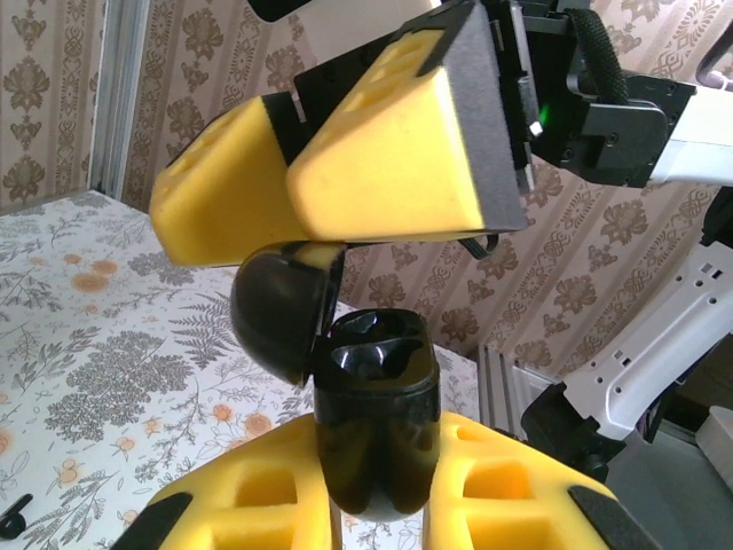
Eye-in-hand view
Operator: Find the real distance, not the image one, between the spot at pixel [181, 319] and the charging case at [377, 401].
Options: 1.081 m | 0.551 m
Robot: 0.551 m
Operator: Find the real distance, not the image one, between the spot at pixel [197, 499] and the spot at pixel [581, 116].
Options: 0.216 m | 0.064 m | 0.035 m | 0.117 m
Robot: 0.216 m
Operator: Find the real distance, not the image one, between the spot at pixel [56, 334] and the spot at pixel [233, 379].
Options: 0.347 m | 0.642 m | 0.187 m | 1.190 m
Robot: 0.187 m
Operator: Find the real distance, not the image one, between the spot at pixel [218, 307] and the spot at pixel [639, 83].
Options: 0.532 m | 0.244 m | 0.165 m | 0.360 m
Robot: 0.532 m
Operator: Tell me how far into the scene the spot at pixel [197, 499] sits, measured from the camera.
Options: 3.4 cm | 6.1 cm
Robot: 6.1 cm
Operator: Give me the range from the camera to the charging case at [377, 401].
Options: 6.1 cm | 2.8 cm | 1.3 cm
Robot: 6.1 cm
